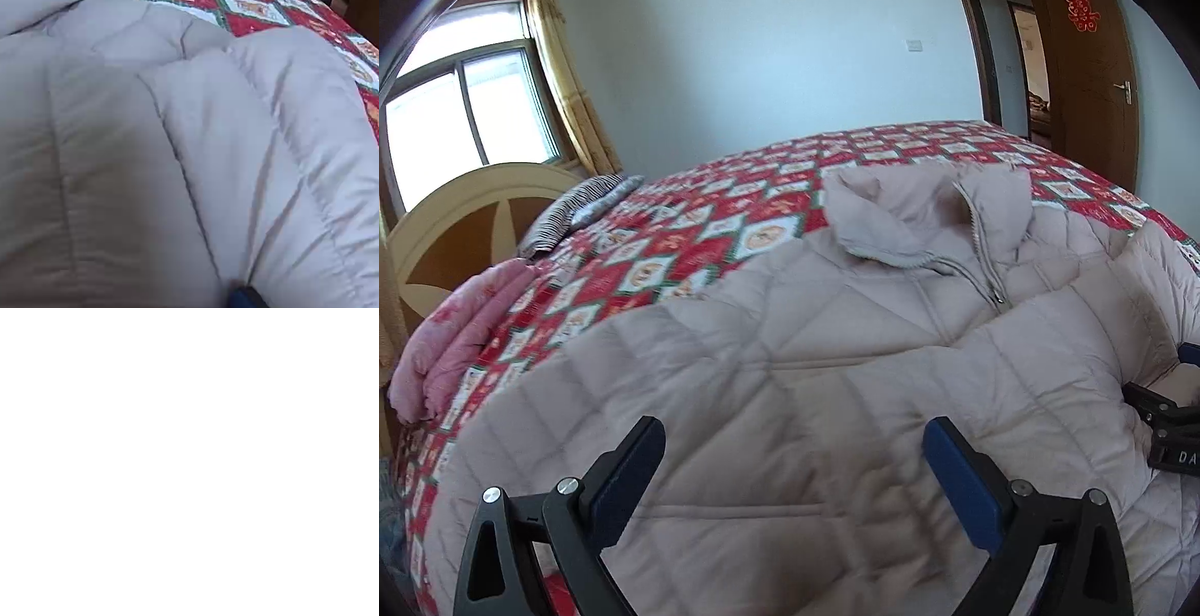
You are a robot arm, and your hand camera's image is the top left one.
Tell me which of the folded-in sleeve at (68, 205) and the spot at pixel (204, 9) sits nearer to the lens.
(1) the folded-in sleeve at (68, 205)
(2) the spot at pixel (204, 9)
(1) the folded-in sleeve at (68, 205)

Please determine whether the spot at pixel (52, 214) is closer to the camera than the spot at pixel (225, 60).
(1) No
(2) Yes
(2) Yes

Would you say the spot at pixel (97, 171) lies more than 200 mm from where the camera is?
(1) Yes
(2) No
(2) No

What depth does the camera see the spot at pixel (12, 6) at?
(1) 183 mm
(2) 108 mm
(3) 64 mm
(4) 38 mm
(1) 183 mm

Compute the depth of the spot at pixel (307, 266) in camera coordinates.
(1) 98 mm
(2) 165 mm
(1) 98 mm

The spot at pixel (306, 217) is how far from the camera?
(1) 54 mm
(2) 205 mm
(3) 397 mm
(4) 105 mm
(4) 105 mm

